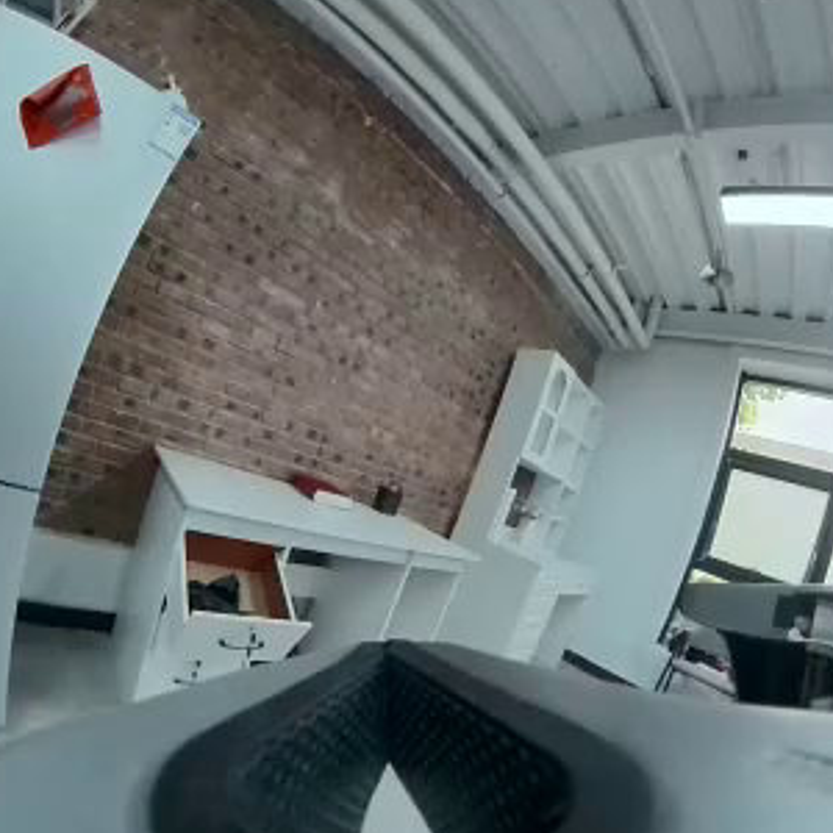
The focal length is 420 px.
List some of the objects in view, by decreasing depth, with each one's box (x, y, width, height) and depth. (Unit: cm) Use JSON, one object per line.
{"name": "white bookshelf", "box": [439, 350, 164, 311], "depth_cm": 241.6}
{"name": "white desk", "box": [114, 447, 361, 253], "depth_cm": 173.6}

